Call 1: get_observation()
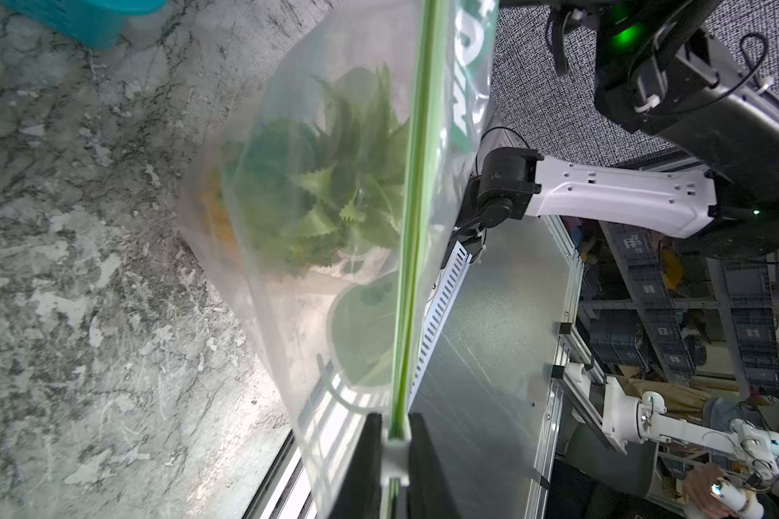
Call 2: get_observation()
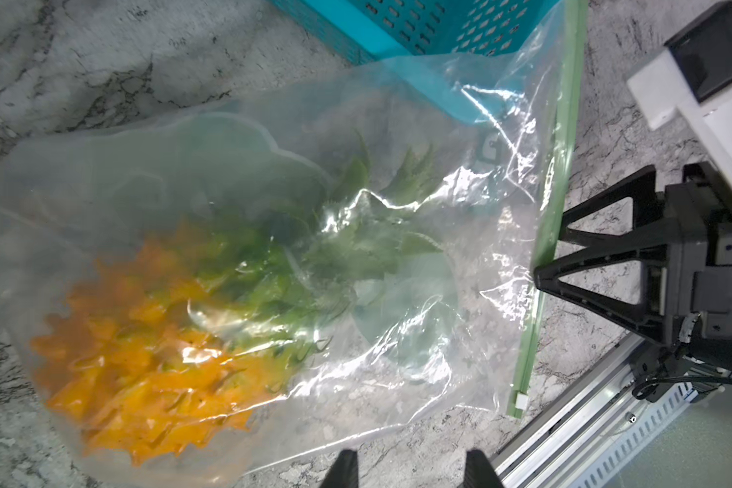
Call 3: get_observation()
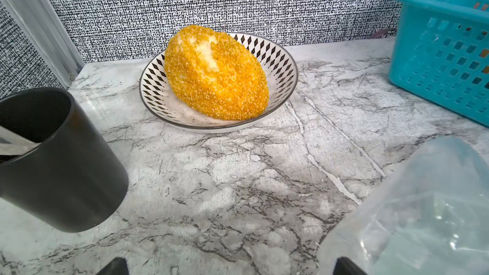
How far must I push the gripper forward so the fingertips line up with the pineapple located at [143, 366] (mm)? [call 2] about 60 millimeters
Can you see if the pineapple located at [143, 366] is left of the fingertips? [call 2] yep
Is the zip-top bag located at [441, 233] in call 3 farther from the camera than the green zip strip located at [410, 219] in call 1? yep
